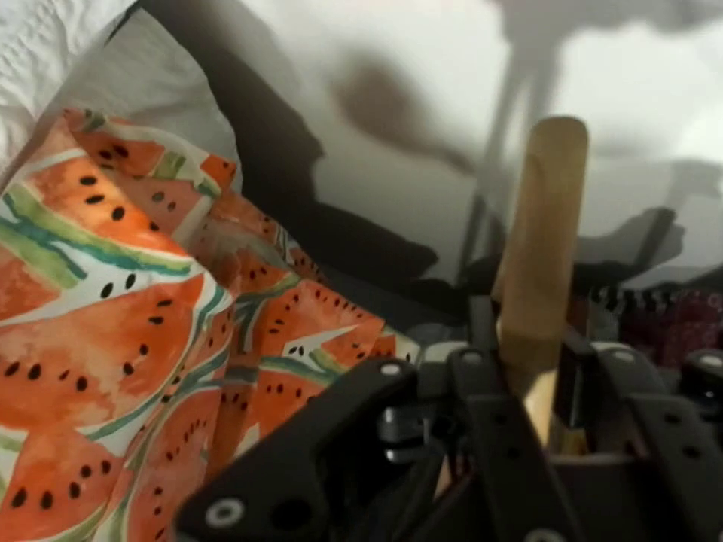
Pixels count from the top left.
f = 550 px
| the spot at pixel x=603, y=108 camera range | 25cm |
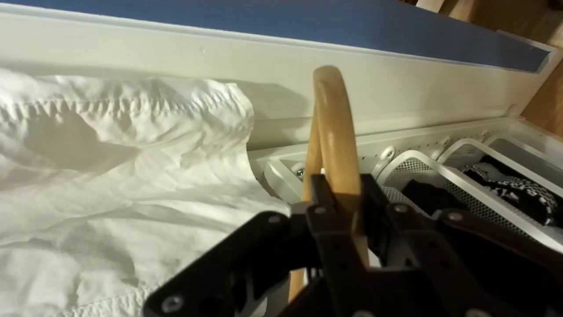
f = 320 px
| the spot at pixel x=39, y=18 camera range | 20cm |
